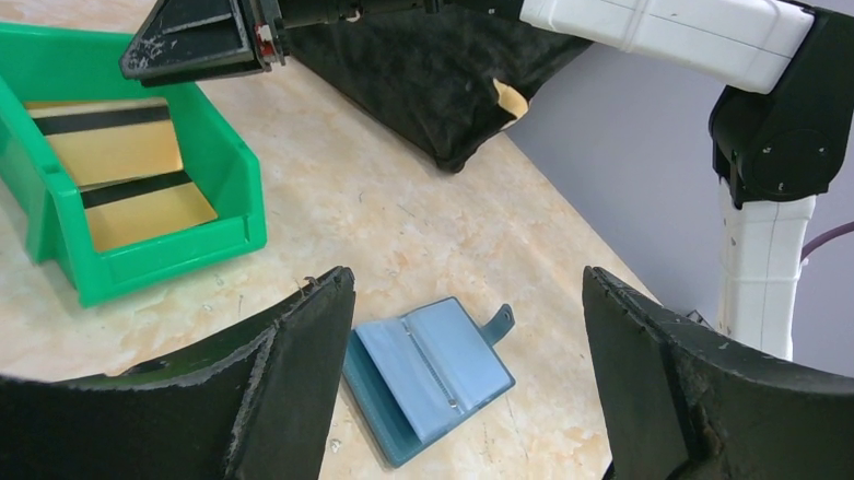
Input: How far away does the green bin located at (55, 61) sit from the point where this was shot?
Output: 318 millimeters
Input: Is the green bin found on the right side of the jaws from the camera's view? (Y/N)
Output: N
